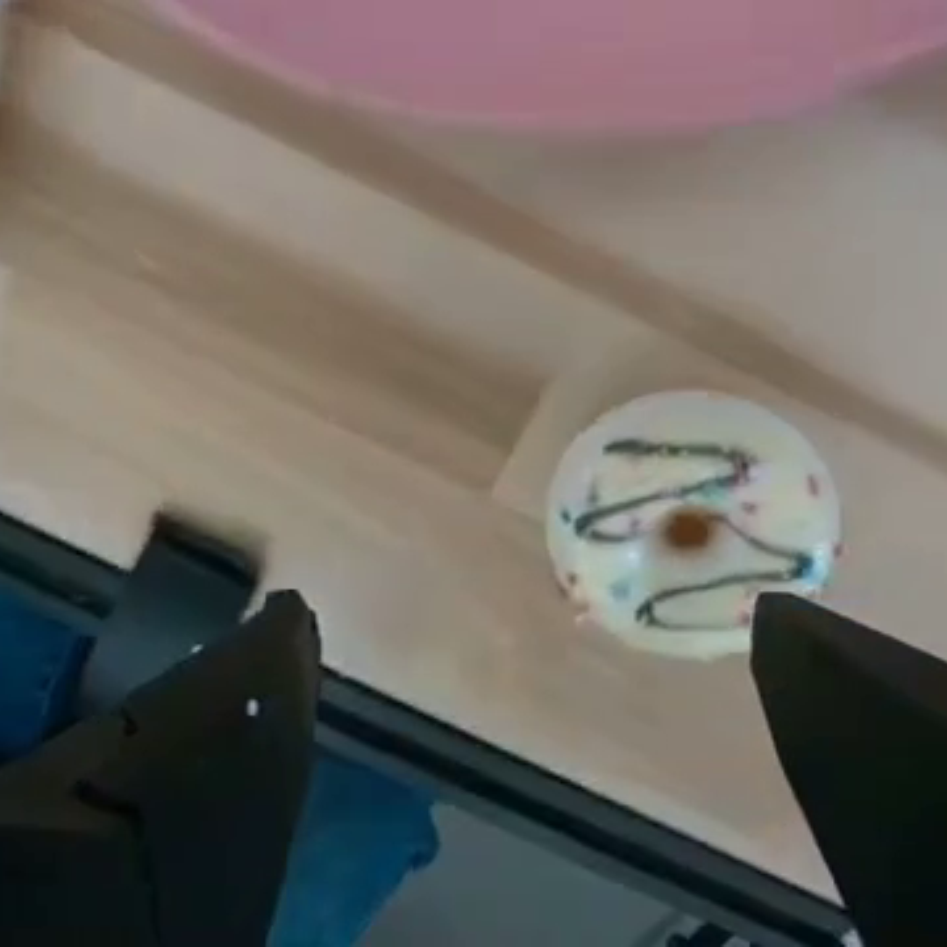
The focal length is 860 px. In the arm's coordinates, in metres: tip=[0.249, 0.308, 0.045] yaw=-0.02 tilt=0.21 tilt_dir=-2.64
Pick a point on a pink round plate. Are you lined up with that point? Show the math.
Pink round plate: pixel (527, 64)
Going straight down, the gripper lands at: (563, 462)
Offset right in the image ~ -0.009 m
Offset up in the image ~ 0.064 m
Image right, in the arm's axes = (cos(yaw), sin(yaw)) = (cos(-0.02), sin(-0.02)) = (1.000, -0.020)
Image up, in the arm's axes = (-sin(yaw), cos(yaw)) = (0.020, 1.000)
Move = offset right * image right + offset up * image up = -0.009 * (1.000, -0.020) + 0.064 * (0.020, 1.000) = (-0.008, 0.064) m
Target = tip + move = (0.249, 0.308) + (-0.008, 0.064) = (0.241, 0.372) m
Length of the move = sqrt((-0.008)**2 + 0.064**2) = 0.064 m
Lined up (within 0.02 m)? 0.064 >= 0.02, so no
